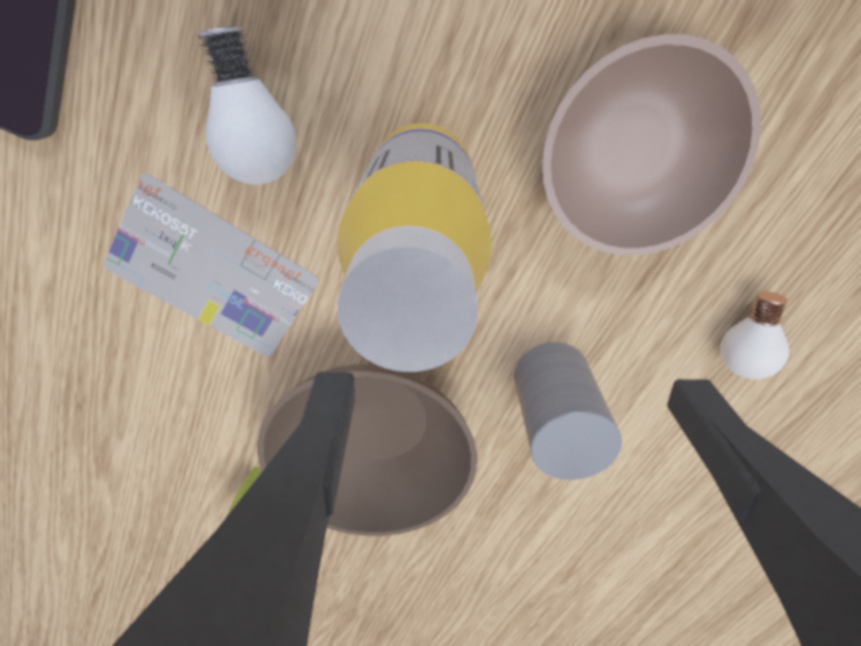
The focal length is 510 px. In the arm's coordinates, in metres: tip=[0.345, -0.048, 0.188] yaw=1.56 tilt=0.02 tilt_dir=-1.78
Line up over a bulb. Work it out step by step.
Bulb: at (244, 115)
Where the gripper would land: (478, 228)
Gap right in the image: about -0.088 m
Gap up in the image: about 0.048 m
Image right, in the arm's axes = (cos(yaw), sin(yaw)) = (cos(1.56), sin(1.56)) = (0.011, 1.000)
Image up, in the arm's axes = (-sin(yaw), cos(yaw)) = (-1.000, 0.011)
Move = gap right * image right + gap up * image up = -0.088 * (0.011, 1.000) + 0.048 * (-1.000, 0.011) = (-0.049, -0.087) m
New position = tip + move = (0.345, -0.048) + (-0.049, -0.087) = (0.296, -0.135) m
Length of the move = sqrt((-0.049)^2 + (-0.087)^2) = 0.100 m
Already lined up (within 0.02 m)? 0.100 >= 0.02, so no
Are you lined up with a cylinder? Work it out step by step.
Cylinder: at (565, 413)
Where the gripper would land: (478, 228)
Gap right in the image: about 0.036 m
Gap up in the image: about -0.059 m
Image right, in the arm's axes = (cos(yaw), sin(yaw)) = (cos(1.56), sin(1.56)) = (0.011, 1.000)
Image up, in the arm's axes = (-sin(yaw), cos(yaw)) = (-1.000, 0.011)
Move = gap right * image right + gap up * image up = 0.036 * (0.011, 1.000) + (-0.059) * (-1.000, 0.011) = (0.059, 0.035) m
New position = tip + move = (0.345, -0.048) + (0.059, 0.035) = (0.404, -0.013) m
Length of the move = sqrt(0.059^2 + 0.035^2) = 0.069 m
Lined up (within 0.02 m)? 0.069 >= 0.02, so no
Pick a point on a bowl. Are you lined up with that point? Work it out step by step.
Bowl: at (651, 144)
Where the gripper would land: (478, 228)
Gap right in the image: about 0.067 m
Gap up in the image: about 0.039 m
Image right, in the arm's axes = (cos(yaw), sin(yaw)) = (cos(1.56), sin(1.56)) = (0.011, 1.000)
Image up, in the arm's axes = (-sin(yaw), cos(yaw)) = (-1.000, 0.011)
Move = gap right * image right + gap up * image up = 0.067 * (0.011, 1.000) + 0.039 * (-1.000, 0.011) = (-0.038, 0.067) m
New position = tip + move = (0.345, -0.048) + (-0.038, 0.067) = (0.307, 0.019) m
Length of the move = sqrt((-0.038)^2 + 0.067^2) = 0.077 m
Lined up (within 0.02 m)? 0.077 >= 0.02, so no
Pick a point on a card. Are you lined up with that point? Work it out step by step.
Card: at (207, 267)
Where the gripper would land: (478, 228)
Gap right in the image: about -0.124 m
Gap up in the image: about -0.022 m
Image right, in the arm's axes = (cos(yaw), sin(yaw)) = (cos(1.56), sin(1.56)) = (0.011, 1.000)
Image up, in the arm's axes = (-sin(yaw), cos(yaw)) = (-1.000, 0.011)
Move = gap right * image right + gap up * image up = -0.124 * (0.011, 1.000) + (-0.022) * (-1.000, 0.011) = (0.021, -0.124) m
New position = tip + move = (0.345, -0.048) + (0.021, -0.124) = (0.366, -0.172) m
Length of the move = sqrt(0.021^2 + (-0.124)^2) = 0.126 m
Lined up (within 0.02 m)? 0.126 >= 0.02, so no
